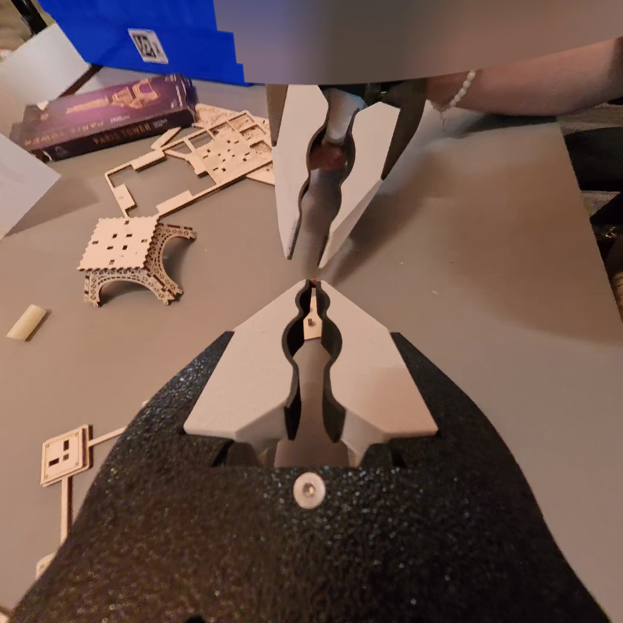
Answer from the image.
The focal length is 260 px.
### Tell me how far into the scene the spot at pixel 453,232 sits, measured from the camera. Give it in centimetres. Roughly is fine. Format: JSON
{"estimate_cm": 22}

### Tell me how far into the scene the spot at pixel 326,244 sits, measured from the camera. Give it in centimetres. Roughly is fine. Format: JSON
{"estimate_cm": 16}

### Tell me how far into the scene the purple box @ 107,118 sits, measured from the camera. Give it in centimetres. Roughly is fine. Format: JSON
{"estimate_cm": 28}

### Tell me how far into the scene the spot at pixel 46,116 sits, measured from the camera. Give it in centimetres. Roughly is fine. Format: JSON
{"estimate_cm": 29}

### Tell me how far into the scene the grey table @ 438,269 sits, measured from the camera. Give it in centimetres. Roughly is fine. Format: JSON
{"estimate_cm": 20}

